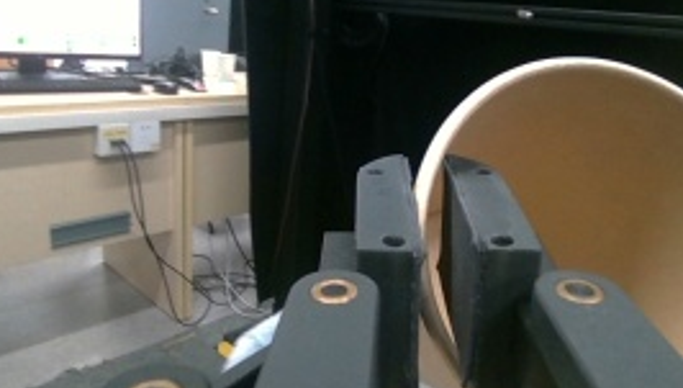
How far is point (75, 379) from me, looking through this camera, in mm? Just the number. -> 1546
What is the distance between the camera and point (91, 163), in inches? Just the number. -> 59.4
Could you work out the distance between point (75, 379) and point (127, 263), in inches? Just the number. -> 22.5
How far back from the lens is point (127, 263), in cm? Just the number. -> 205.8
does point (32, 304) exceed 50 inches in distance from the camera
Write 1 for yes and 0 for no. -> 1
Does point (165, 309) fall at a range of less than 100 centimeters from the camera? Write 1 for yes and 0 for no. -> 0
